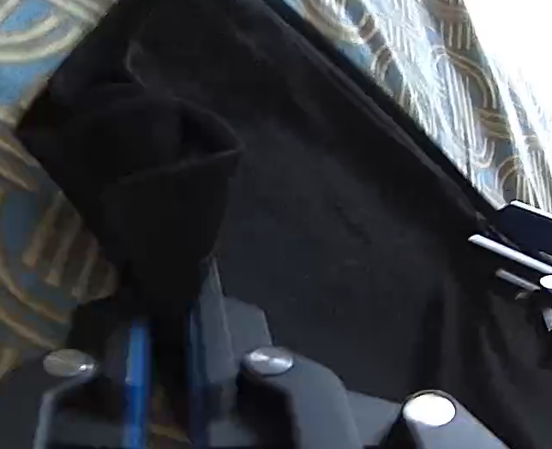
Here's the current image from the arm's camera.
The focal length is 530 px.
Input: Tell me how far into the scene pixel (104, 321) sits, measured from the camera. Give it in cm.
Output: 9.1 cm.
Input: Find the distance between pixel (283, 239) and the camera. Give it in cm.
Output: 15.7 cm.
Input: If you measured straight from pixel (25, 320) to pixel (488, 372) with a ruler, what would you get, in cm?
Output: 18.0 cm.
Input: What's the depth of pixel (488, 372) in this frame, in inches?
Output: 8.0 in.
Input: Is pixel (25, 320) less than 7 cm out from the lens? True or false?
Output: False.
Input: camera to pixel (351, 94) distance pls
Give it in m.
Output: 0.192 m.
